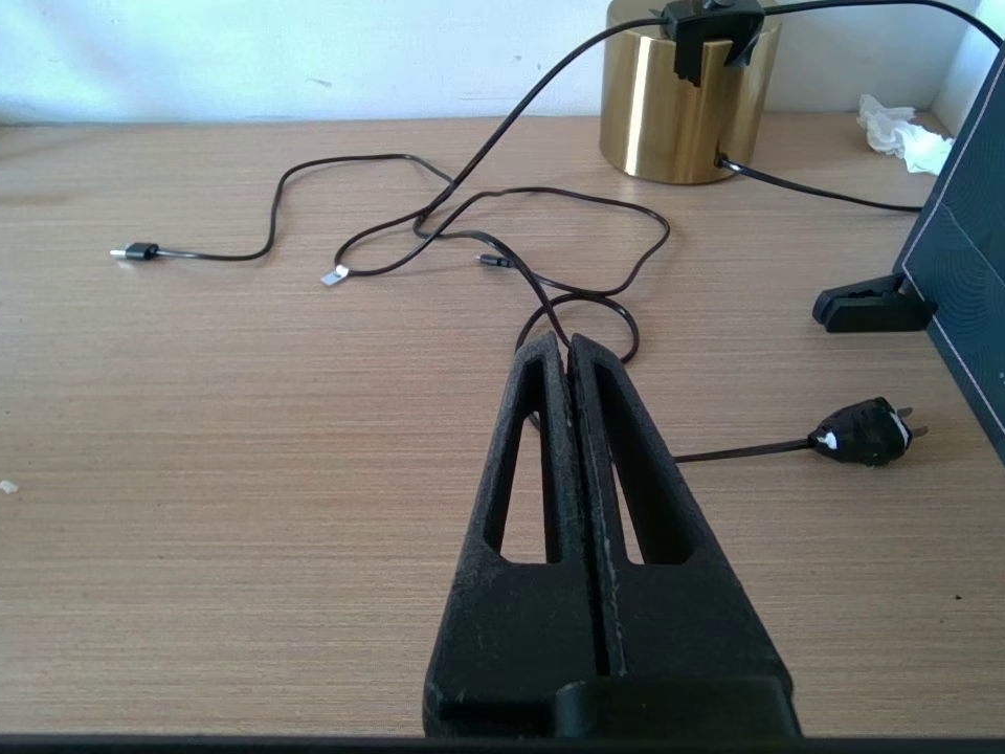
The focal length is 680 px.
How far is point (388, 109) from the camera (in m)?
0.586
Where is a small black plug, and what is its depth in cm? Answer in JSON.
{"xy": [865, 436], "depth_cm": 33.4}
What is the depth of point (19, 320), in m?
0.422
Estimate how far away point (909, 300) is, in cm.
39.5
